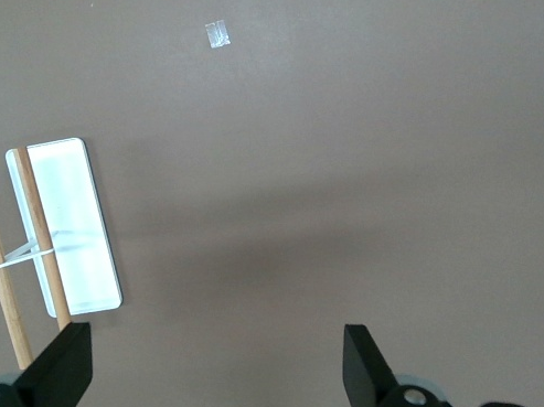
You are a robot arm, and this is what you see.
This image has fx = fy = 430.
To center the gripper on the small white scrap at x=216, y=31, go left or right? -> left
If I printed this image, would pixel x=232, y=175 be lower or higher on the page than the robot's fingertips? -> higher
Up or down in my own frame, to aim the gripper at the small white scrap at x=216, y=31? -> up
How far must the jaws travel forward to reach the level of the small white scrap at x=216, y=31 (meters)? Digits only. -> 0.387
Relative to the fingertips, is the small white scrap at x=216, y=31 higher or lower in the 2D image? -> higher
